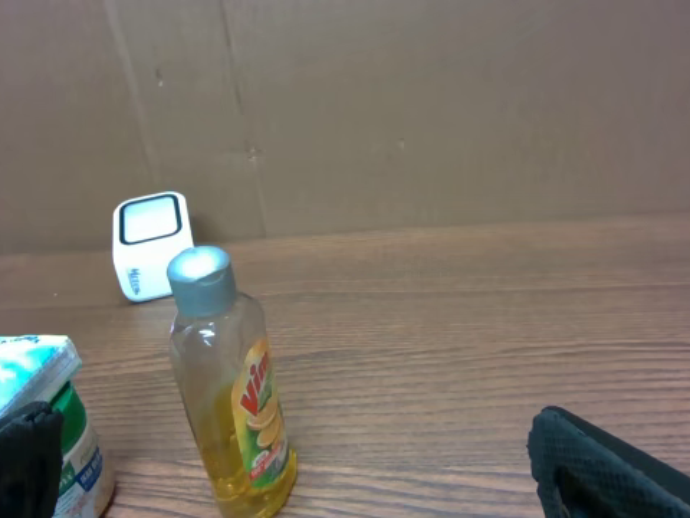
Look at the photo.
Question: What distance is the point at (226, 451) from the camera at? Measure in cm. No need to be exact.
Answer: 24

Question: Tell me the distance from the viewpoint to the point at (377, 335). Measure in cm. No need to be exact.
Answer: 42

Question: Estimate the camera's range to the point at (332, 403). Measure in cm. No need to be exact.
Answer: 35

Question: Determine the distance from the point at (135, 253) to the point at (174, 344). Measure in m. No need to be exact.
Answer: 0.32

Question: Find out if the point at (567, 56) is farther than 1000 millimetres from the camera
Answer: No

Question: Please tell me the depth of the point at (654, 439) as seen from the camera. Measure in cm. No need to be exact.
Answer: 30

